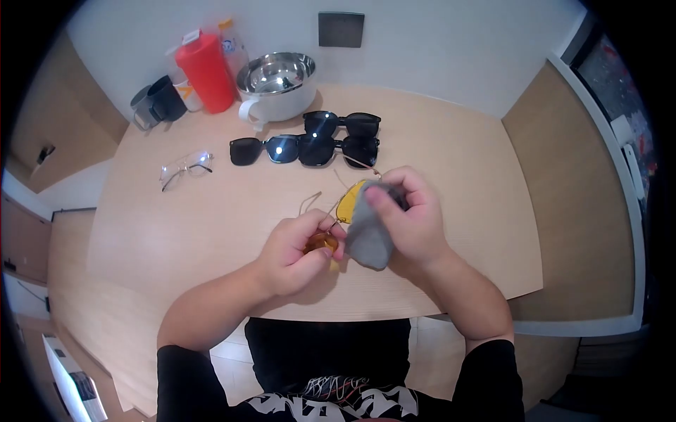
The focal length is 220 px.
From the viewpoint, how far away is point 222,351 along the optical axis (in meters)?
0.97

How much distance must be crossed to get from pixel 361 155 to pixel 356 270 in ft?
0.65

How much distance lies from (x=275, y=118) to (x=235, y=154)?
0.10 m

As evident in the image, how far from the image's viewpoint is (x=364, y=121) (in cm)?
37.6

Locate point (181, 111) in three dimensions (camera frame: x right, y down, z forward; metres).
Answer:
(-0.375, -0.284, 0.390)

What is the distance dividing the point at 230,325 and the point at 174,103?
0.51 meters

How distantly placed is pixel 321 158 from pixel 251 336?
18.96 inches

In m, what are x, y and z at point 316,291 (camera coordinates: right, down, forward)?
(-0.023, 0.099, 0.313)

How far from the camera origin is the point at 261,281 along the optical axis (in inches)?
8.93

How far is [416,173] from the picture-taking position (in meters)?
0.22

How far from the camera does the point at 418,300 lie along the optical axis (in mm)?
309

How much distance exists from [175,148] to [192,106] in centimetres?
11.4

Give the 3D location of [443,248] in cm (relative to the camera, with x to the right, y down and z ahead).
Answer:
(13.4, 2.8, 23.6)

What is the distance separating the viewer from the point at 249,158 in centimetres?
37.0

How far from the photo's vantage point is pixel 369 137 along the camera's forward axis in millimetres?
376

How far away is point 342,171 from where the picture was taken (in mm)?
372

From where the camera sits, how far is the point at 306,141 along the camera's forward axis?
38.0cm
